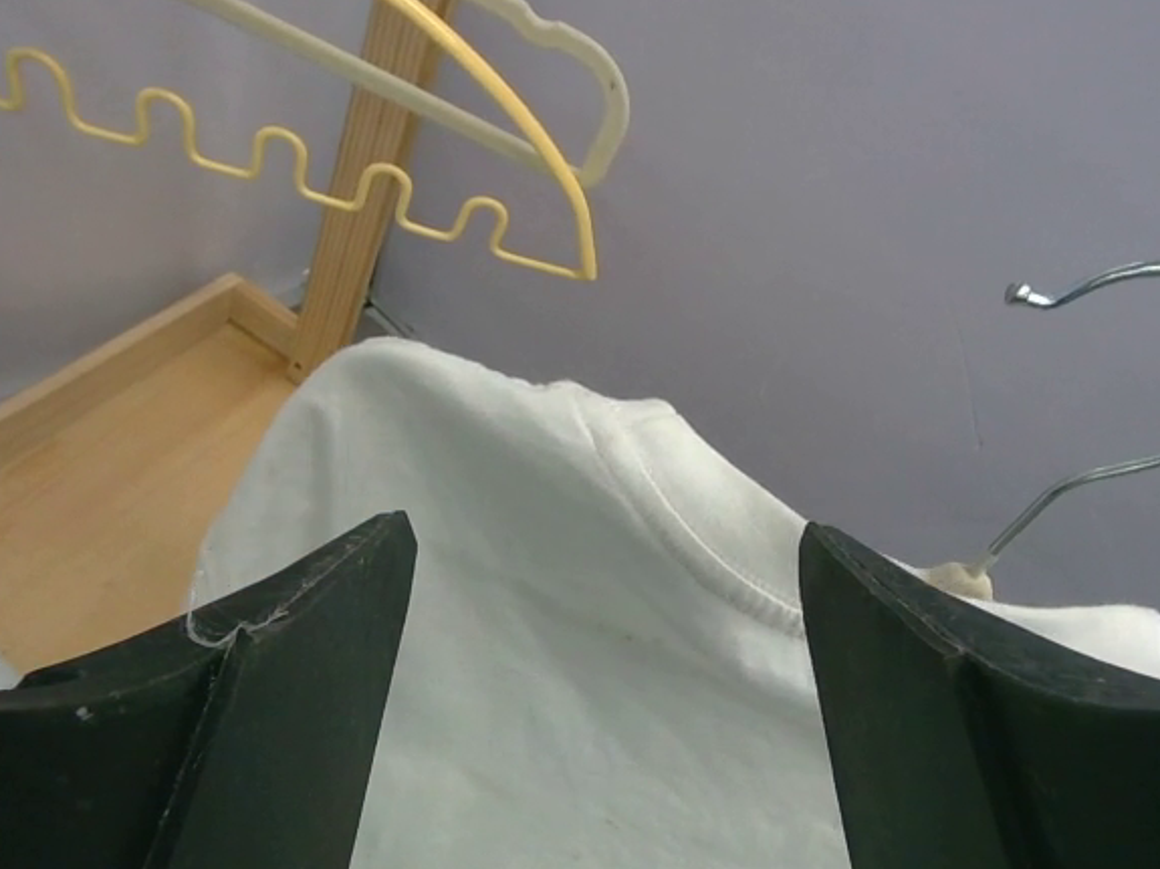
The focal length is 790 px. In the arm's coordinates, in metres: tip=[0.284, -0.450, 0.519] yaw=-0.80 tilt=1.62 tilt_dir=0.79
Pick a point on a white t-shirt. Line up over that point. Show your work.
White t-shirt: at (604, 742)
Where the gripper would land: (438, 780)
Gap right in the image ≈ 0.042 m
Gap up in the image ≈ 0.006 m
Image right, in the arm's axes = (cos(yaw), sin(yaw)) = (cos(-0.80), sin(-0.80)) = (0.697, -0.717)
Image up, in the arm's axes = (-sin(yaw), cos(yaw)) = (0.717, 0.697)
Move = gap right · image right + gap up · image up = 0.042 · (0.697, -0.717) + 0.006 · (0.717, 0.697) = (0.034, -0.026) m
New position = tip + move = (0.284, -0.450) + (0.034, -0.026) = (0.318, -0.476) m
Length of the move = √(0.034² + (-0.026)²) = 0.043 m
Lined up to begin with (within 0.02 m)? 0.043 ≥ 0.02, so no
